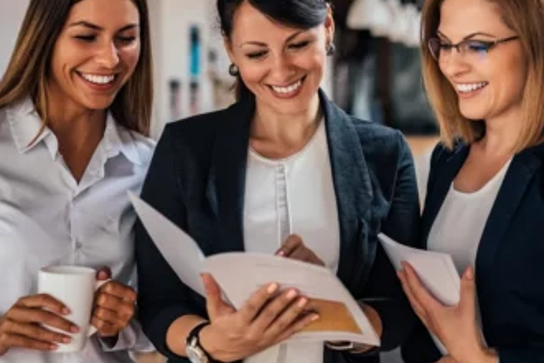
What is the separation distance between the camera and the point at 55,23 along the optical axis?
5.77 ft

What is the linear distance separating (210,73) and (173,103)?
2.57 feet

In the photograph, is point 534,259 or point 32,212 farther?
point 32,212

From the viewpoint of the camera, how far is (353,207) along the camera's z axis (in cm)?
166

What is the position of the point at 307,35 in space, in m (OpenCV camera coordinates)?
(0.06, -0.23, 1.65)

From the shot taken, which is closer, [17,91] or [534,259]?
[534,259]

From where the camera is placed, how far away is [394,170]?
5.64 feet

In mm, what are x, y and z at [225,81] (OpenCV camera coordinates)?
(-370, -791, 8364)

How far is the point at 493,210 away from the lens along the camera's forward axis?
151cm

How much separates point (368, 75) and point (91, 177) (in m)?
11.8

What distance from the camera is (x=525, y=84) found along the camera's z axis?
1534 mm

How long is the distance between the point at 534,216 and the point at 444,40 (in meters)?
0.30

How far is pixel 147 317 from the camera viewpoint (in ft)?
5.59

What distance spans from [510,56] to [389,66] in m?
12.0

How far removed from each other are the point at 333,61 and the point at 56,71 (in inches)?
385

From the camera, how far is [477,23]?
1512 millimetres

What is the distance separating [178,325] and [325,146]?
37 cm

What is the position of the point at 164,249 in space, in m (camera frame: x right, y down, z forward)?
(-0.16, 0.10, 1.59)

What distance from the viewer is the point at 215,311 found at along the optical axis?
1527 millimetres

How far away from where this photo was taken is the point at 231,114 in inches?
68.0

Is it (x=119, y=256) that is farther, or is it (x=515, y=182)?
(x=119, y=256)
